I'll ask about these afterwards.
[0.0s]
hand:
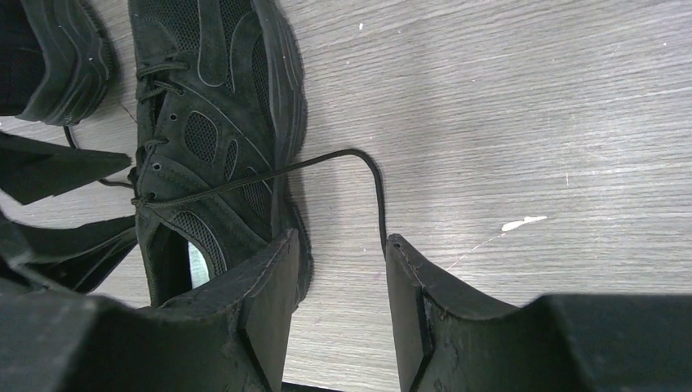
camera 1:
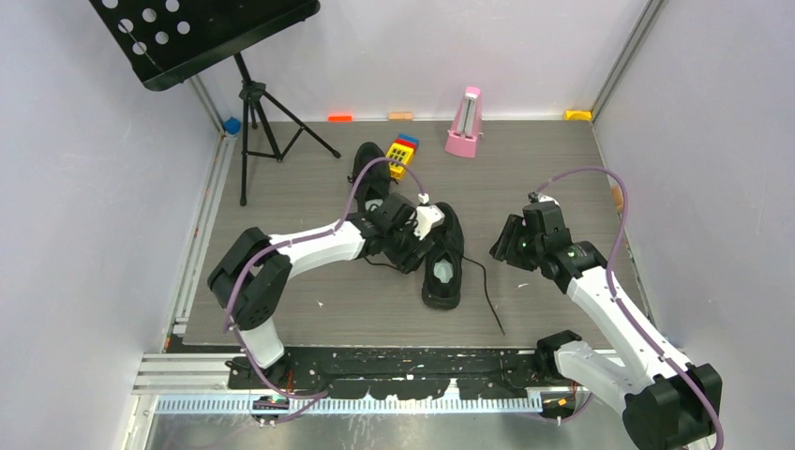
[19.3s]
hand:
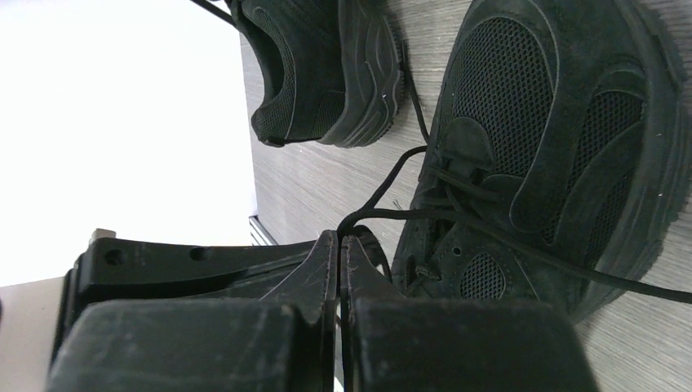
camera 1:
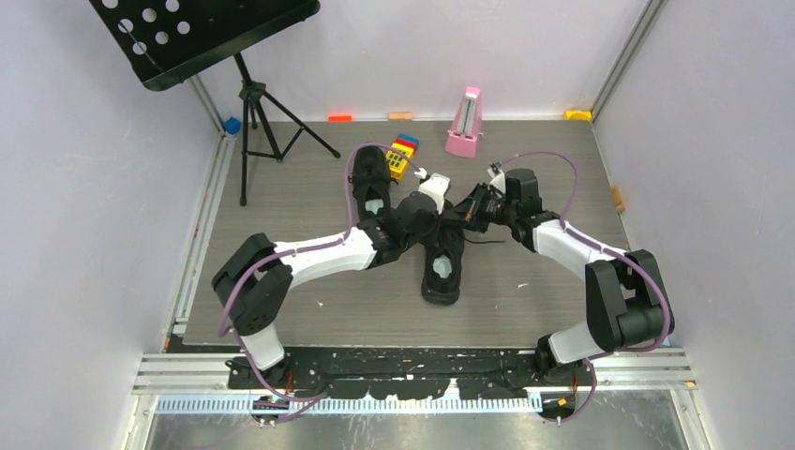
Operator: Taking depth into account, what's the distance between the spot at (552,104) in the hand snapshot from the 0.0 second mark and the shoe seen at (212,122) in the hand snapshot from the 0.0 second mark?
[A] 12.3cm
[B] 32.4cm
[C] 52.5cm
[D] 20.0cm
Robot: [D] 20.0cm
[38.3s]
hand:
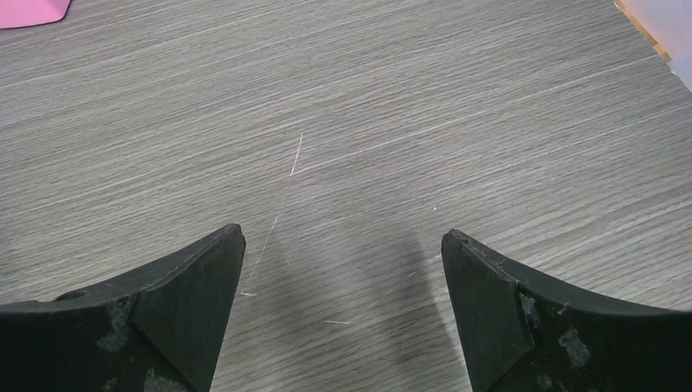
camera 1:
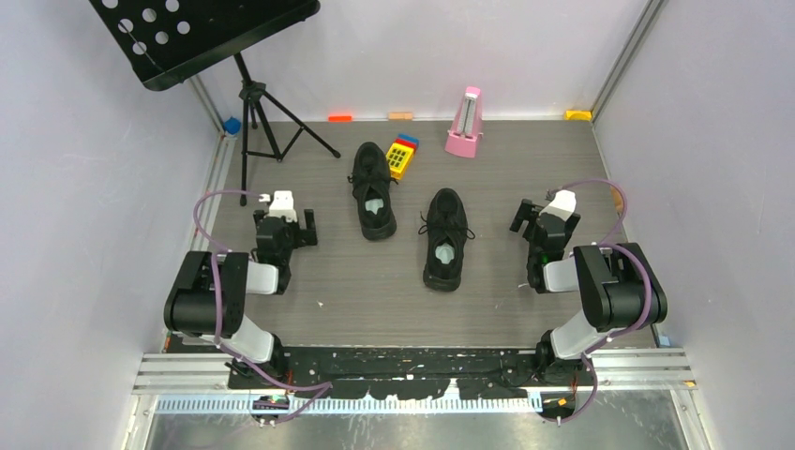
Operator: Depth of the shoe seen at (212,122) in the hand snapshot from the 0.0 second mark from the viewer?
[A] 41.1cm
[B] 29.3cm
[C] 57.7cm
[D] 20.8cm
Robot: [D] 20.8cm
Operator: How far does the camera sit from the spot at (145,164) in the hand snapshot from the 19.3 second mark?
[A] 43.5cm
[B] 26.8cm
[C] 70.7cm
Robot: [C] 70.7cm
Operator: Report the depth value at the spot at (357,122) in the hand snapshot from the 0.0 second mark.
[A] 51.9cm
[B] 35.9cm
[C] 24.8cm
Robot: [C] 24.8cm
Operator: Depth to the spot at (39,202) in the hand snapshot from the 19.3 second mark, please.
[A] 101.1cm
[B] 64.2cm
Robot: [B] 64.2cm
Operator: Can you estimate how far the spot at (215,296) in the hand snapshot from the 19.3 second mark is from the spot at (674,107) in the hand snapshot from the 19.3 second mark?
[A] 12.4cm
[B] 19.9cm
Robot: [B] 19.9cm
